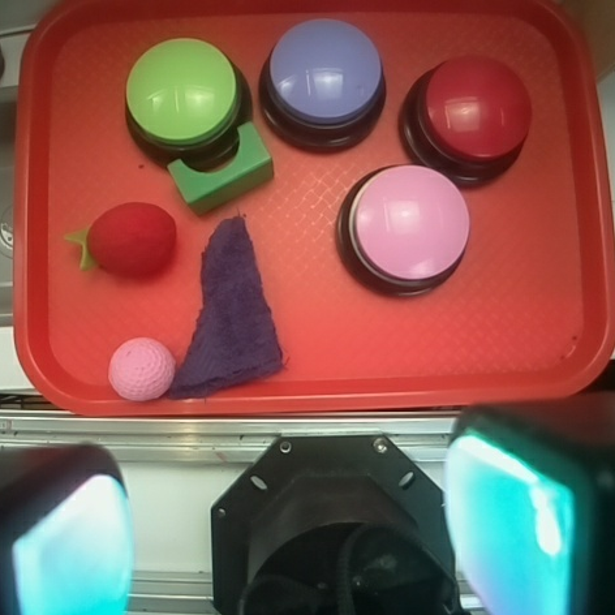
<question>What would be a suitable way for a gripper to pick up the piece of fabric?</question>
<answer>Pinch a raised fold and lift gently.</answer>
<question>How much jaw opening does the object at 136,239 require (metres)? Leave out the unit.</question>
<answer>0.057</answer>
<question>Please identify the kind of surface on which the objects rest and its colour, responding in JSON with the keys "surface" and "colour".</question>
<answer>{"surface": "tray", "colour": "red"}</answer>
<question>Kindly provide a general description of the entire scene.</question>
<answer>Several objects are spread across a tray with raised edges, including four round domed buttons on black bases, an arch-shaped block, a piece of cloth, a small textured ball and a toy resembling a strawberry or radish. Parts of a gripper and a dark mounting plate appear at the bottom of the view, in front of metal rails.</answer>
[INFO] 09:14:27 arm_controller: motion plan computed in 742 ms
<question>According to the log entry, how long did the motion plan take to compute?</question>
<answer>742 ms</answer>
